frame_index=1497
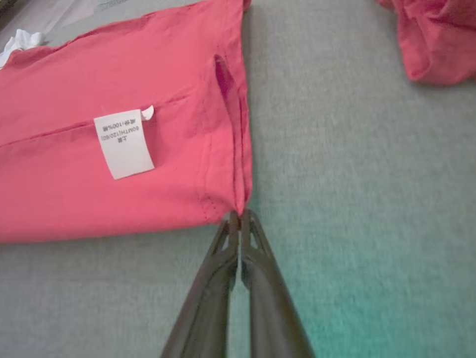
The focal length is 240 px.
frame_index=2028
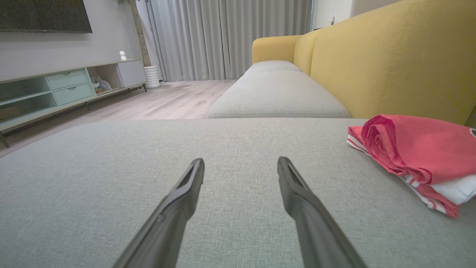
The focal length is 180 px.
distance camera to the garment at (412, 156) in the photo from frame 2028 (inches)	9
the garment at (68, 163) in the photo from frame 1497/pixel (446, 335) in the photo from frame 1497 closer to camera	pixel (446, 335) in the photo from frame 1497
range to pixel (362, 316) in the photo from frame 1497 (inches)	4
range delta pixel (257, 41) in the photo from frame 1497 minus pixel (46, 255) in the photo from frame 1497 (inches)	2
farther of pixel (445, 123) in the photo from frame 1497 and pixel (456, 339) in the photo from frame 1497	pixel (445, 123) in the photo from frame 1497
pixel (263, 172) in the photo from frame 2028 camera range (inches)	11
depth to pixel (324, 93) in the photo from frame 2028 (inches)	31
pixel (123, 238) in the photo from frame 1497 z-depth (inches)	5
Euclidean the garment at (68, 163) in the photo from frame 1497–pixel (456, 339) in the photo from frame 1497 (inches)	9
